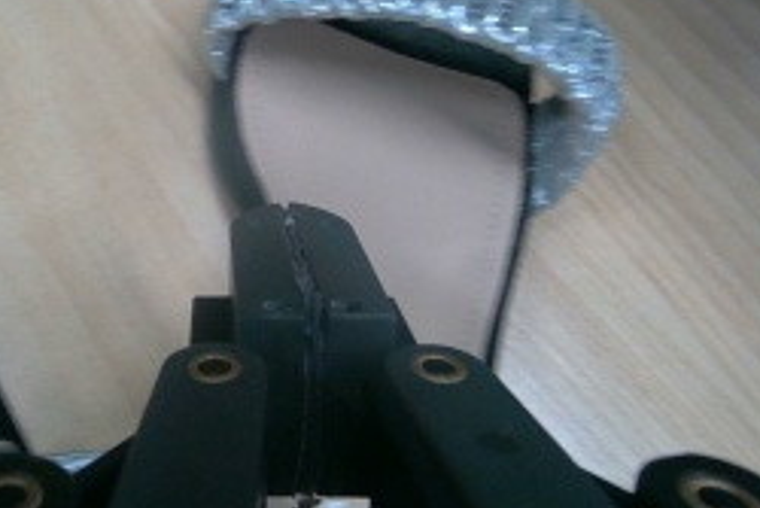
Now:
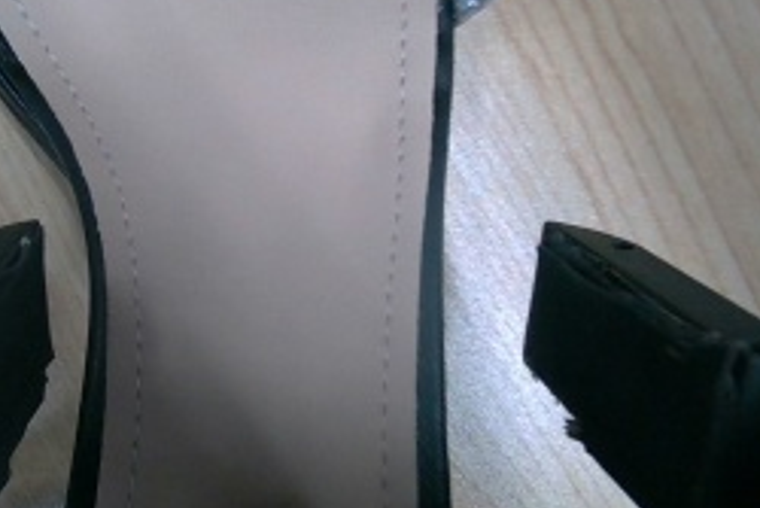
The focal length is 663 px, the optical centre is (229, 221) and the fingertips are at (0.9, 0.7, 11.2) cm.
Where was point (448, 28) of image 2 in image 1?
[523, 216]
